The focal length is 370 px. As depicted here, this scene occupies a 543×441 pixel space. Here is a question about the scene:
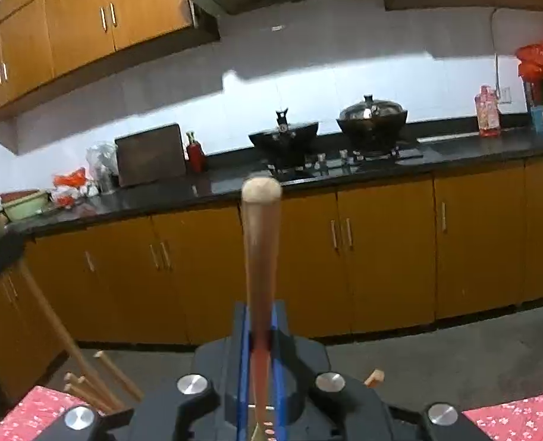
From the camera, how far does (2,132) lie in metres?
2.00

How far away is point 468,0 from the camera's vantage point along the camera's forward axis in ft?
4.57

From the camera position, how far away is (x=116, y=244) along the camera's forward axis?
1.54 m

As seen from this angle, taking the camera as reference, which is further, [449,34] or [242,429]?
[449,34]

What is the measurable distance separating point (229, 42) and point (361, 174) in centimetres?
105.2

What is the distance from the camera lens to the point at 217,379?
0.277ft

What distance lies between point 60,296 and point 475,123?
2405 mm

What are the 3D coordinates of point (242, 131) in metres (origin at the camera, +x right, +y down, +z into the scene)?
(-0.153, -0.469, 1.895)

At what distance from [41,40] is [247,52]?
113.5 centimetres

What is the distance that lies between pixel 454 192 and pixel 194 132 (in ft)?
4.43

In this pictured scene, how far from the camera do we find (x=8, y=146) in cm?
204.8

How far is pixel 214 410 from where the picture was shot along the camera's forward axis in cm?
7.5

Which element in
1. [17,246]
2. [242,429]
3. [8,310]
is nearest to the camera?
[242,429]

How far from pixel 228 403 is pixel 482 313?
5.759ft

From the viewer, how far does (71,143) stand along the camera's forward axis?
2061mm

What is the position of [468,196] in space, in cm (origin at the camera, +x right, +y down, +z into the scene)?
(76.3, -9.5, 126.9)

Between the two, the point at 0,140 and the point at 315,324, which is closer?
the point at 315,324

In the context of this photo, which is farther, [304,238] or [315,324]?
[315,324]

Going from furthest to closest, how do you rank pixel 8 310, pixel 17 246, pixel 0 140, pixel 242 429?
pixel 0 140
pixel 8 310
pixel 17 246
pixel 242 429

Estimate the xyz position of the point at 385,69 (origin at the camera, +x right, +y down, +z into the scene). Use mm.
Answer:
(587, -767, 1693)

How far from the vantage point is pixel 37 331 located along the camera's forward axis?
154.4cm

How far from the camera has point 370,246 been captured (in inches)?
54.68

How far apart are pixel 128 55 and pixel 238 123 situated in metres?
0.69
